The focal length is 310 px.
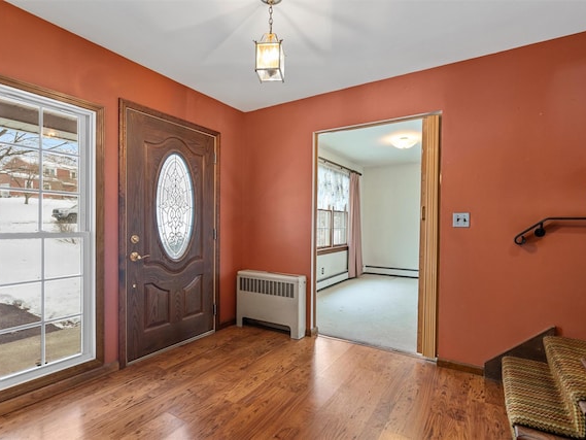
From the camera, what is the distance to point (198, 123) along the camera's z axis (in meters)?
3.31

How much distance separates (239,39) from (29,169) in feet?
5.69

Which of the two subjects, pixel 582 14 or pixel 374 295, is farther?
pixel 374 295

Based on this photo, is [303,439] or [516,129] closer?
[303,439]

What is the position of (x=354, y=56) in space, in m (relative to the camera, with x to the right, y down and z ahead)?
(0.51, -1.35, 2.55)

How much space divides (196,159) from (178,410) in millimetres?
2252

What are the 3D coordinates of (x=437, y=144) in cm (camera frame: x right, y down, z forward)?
(126, -65, 269)

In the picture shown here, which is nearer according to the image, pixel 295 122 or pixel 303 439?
pixel 303 439

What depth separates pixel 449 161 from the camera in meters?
2.63

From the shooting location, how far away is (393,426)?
190 cm

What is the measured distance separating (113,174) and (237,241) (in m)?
1.62

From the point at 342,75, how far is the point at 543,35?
1.51m

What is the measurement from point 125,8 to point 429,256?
9.58 feet

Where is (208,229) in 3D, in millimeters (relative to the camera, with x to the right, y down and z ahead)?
(-920, 102, 3428)

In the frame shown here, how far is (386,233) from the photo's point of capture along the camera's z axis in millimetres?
7256

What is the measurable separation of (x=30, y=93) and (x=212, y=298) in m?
2.36

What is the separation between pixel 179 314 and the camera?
3.12 m

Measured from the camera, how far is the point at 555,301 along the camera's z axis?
2.24 m

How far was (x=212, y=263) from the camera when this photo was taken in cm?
349

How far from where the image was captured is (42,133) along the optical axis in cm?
222

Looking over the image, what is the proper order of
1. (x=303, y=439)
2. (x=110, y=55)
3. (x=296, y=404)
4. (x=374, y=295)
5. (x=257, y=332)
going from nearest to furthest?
1. (x=303, y=439)
2. (x=296, y=404)
3. (x=110, y=55)
4. (x=257, y=332)
5. (x=374, y=295)

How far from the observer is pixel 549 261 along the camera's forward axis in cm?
226

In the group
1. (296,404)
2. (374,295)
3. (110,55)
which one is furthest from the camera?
(374,295)
